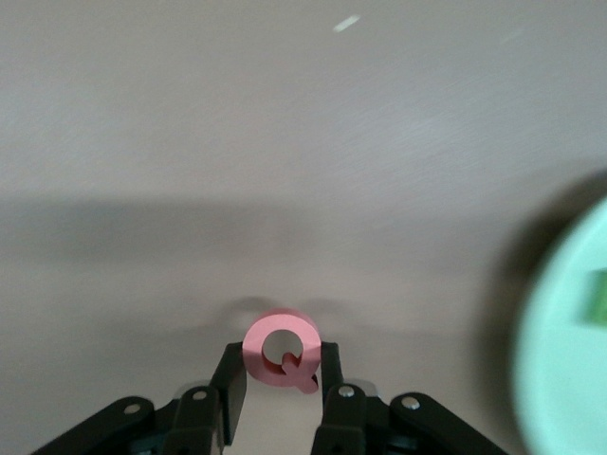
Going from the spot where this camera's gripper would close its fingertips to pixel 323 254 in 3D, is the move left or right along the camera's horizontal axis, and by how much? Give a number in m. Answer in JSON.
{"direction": "right", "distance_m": 0.020}

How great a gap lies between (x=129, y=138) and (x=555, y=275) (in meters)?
0.207

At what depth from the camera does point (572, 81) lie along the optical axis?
0.184 m

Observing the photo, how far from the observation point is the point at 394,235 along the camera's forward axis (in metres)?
0.186

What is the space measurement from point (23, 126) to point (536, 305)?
25.2 cm

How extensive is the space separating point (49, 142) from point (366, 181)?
151 mm

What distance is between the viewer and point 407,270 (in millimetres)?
188

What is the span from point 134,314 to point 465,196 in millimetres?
176

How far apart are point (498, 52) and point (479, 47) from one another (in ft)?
0.033

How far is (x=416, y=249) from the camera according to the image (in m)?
0.187

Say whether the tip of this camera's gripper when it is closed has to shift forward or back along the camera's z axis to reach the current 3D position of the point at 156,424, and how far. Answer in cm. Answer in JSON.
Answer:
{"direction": "back", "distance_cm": 5.5}

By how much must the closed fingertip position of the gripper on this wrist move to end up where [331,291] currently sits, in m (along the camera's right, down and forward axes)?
(0.024, -0.028, 0.023)

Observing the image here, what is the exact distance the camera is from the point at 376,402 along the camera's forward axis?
119 millimetres

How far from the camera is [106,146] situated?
172 millimetres

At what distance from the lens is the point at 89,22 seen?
0.165m

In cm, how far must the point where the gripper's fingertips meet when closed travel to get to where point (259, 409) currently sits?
4.6

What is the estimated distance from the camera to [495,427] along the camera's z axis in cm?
20.0

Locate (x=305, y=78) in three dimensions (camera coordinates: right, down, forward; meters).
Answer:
(0.000, -0.072, 0.175)

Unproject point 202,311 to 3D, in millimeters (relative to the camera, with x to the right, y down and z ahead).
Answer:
(-52, 41, 183)

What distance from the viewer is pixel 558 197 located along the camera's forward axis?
189 mm

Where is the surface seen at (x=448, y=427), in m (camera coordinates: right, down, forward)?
(0.038, 0.053, 0.097)

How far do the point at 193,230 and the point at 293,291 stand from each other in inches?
2.27
